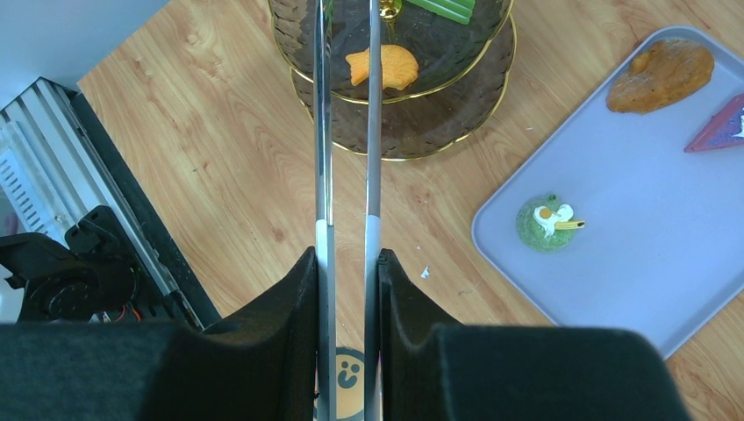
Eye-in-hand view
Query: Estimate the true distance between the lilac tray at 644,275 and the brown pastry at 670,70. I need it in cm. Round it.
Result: approximately 20 centimetres
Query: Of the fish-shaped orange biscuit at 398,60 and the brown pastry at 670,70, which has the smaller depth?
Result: the fish-shaped orange biscuit
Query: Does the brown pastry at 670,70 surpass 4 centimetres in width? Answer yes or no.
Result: yes
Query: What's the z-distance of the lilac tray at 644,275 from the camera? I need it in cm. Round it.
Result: approximately 37 centimetres
